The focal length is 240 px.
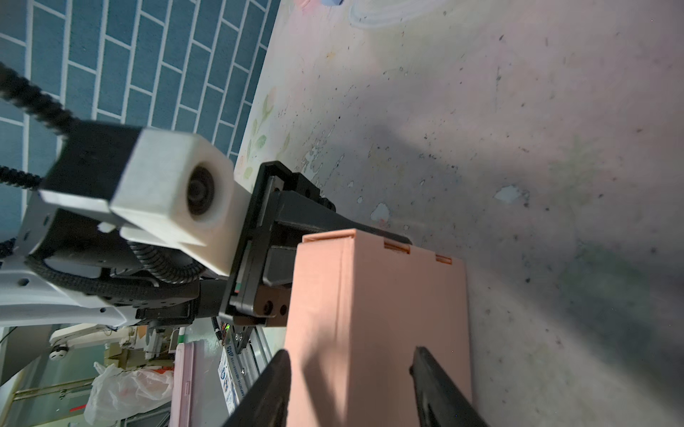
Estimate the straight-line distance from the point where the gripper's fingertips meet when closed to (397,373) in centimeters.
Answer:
2.4

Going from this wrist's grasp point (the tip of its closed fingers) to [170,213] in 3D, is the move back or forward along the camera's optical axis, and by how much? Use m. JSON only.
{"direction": "back", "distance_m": 0.017}

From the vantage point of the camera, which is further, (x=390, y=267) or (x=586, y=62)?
(x=586, y=62)

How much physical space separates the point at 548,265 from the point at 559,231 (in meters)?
0.018

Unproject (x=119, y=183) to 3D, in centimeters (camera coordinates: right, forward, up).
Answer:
(-7.1, 7.5, 1.2)

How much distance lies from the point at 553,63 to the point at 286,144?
0.336m

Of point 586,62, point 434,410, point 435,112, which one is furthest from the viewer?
point 435,112

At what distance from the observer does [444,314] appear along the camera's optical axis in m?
0.135

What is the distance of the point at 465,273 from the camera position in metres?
0.159

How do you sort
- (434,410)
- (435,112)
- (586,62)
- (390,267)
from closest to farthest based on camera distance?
1. (434,410)
2. (390,267)
3. (586,62)
4. (435,112)

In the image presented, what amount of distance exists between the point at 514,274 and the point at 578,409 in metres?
0.062

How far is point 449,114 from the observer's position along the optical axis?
0.184 m

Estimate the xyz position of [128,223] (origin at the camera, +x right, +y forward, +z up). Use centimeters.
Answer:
(-7.8, 8.6, 0.0)

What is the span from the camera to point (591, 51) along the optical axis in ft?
0.421

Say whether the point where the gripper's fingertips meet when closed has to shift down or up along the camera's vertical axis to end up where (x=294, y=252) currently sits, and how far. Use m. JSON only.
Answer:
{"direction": "up", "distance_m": 0.035}

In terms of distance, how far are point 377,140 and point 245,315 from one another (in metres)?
0.182

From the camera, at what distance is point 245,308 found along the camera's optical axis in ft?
0.441

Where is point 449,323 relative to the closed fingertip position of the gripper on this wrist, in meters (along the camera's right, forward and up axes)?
(0.058, 0.042, -0.002)

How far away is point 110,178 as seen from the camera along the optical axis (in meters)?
0.076

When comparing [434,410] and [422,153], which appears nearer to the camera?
[434,410]

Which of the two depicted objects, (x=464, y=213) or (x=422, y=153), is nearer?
(x=464, y=213)

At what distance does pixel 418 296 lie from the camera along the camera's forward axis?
0.119 m

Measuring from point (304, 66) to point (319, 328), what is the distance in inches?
15.52

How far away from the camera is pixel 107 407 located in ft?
1.904

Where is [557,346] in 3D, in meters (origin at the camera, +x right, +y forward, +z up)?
(0.107, 0.123, -0.059)

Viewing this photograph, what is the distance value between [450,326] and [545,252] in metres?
0.064

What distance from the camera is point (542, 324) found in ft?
0.421
